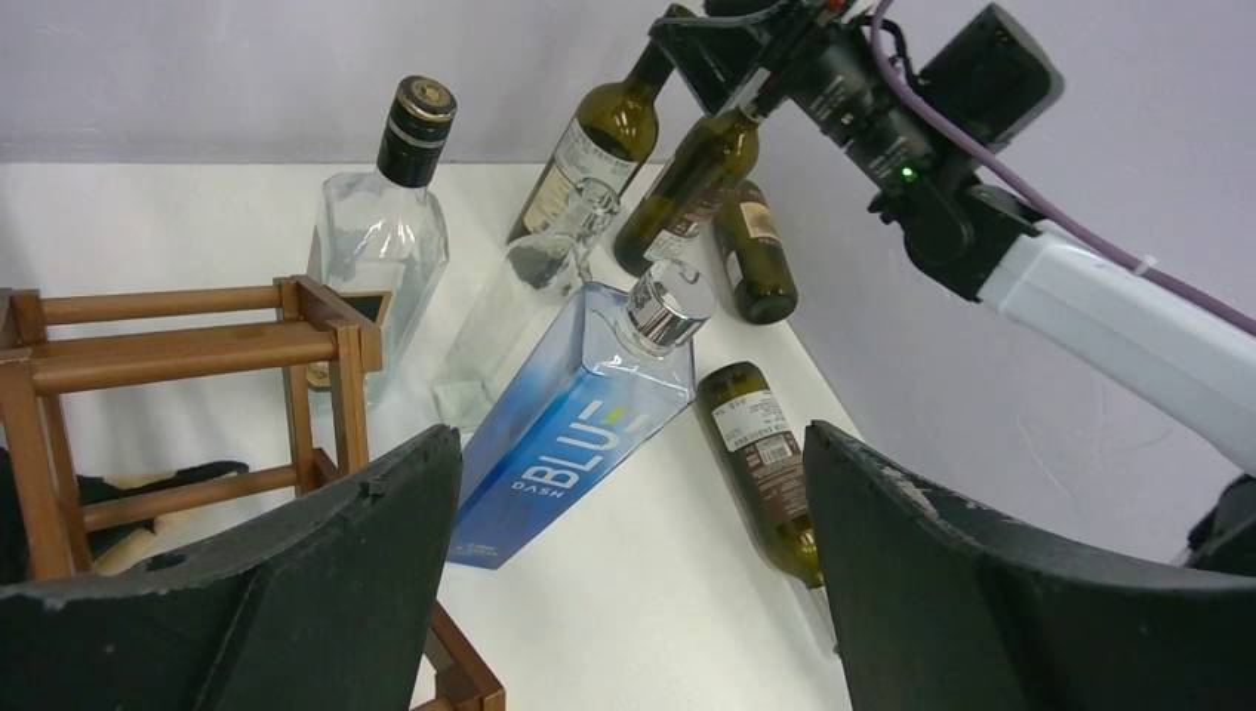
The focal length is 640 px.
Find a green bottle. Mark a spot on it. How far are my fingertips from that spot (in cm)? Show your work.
Where the fingertips would meet: pixel (629, 437), depth: about 14.9 cm
Green bottle: pixel (704, 174), depth: about 63.4 cm
Forward = object depth - fingertip depth = 63.4 - 14.9 = 48.5 cm
Right of the fingertips: about 6.7 cm
Down from the fingertips: about -20.0 cm
Distance = sqrt(forward^2 + right^2 + down^2) = sqrt(48.5^2 + 6.7^2 + (-20.0)^2) = 52.9 cm
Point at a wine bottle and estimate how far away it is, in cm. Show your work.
Position in the image: (751, 252)
Edge pixels: (724, 263), (781, 244)
Size in pixels = sqrt((781 - 724)^2 + (263 - 244)^2) = 60 px
True size: about 7.3 cm
Distance from the camera = focal length * true size / size in pixels = 640 * 7.3 / 60 = 77.9 cm
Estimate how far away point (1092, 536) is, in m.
0.703
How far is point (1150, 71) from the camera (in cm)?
58.8
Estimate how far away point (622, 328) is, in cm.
28.8
